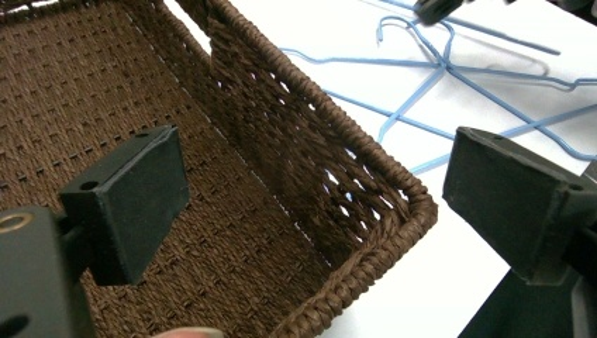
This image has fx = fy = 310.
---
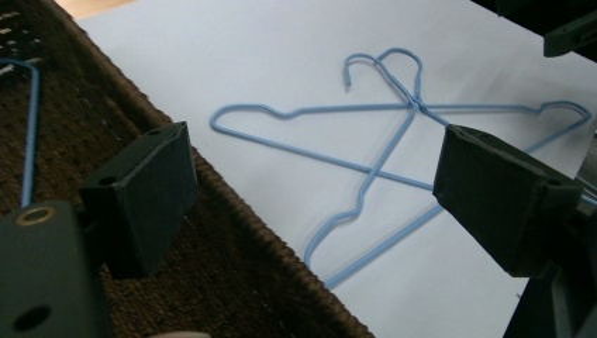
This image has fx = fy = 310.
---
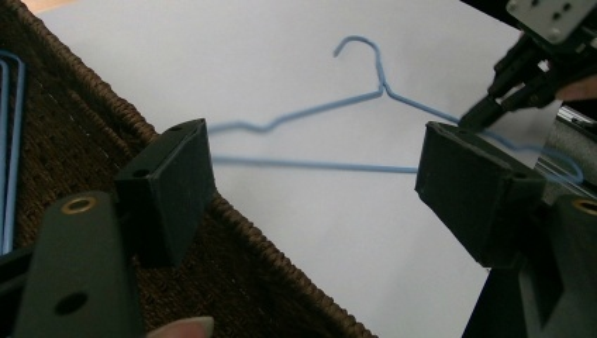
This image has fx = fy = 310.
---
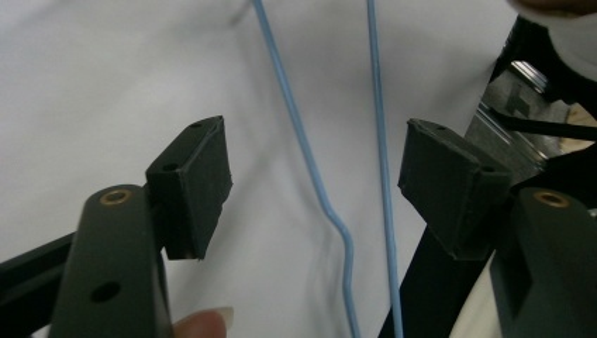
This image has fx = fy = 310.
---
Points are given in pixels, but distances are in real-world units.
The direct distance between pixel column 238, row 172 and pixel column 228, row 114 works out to 1.2 inches.
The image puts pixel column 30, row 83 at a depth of 5.2 inches.
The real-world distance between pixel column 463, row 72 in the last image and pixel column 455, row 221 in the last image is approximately 7.7 inches.
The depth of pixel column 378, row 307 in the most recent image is 6.2 inches.
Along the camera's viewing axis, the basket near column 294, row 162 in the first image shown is 6.4 inches out.
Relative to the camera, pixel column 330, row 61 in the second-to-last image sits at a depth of 14.1 inches.
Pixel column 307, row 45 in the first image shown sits 13.0 inches from the camera.
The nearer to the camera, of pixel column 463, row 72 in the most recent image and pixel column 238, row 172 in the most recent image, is pixel column 238, row 172 in the most recent image.
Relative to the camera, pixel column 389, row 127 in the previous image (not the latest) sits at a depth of 12.5 inches.
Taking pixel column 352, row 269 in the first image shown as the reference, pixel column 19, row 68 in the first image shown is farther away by 6.5 inches.
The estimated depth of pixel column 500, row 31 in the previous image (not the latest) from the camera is 18.2 inches.
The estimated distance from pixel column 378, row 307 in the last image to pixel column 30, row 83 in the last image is 7.6 inches.
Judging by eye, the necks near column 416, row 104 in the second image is 13.3 inches from the camera.
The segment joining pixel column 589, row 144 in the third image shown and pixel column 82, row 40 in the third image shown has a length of 68.5 inches.
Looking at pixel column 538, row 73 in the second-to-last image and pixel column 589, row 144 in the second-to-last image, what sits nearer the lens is pixel column 538, row 73 in the second-to-last image.
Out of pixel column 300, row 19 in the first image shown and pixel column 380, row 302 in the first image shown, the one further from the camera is pixel column 300, row 19 in the first image shown.
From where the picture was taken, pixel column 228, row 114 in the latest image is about 6.3 inches away.
